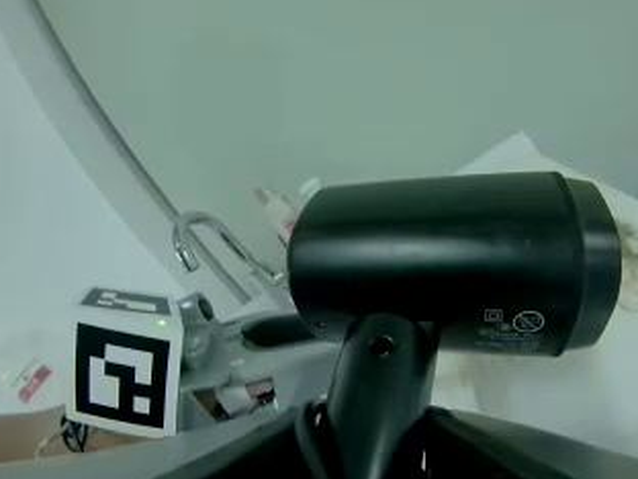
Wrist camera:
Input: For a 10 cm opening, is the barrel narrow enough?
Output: yes
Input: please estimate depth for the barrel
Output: 10.2 cm
